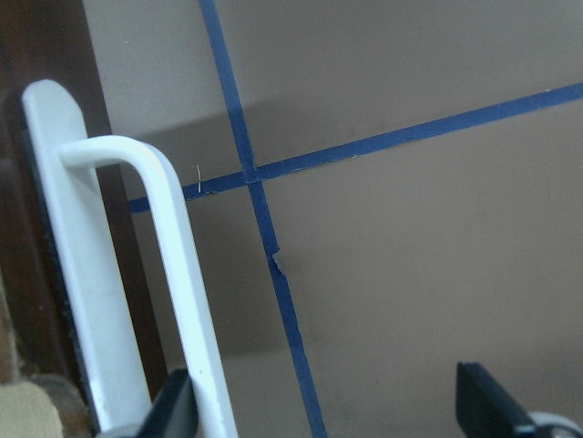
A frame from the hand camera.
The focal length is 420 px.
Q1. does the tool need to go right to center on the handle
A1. no

